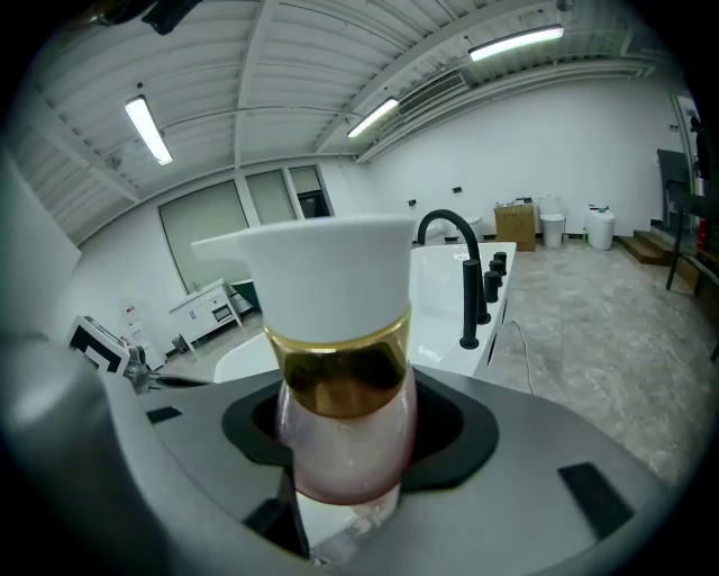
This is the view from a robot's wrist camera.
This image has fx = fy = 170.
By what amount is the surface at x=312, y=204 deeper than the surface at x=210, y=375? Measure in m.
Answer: 2.38
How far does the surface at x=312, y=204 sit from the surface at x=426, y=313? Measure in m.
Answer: 3.75
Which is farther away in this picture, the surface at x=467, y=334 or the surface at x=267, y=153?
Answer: surface at x=267, y=153
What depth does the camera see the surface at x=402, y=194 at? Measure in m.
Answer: 3.88
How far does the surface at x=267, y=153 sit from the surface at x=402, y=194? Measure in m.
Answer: 3.16
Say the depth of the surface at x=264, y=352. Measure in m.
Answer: 0.66
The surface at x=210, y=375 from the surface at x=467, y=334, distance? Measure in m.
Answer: 2.33
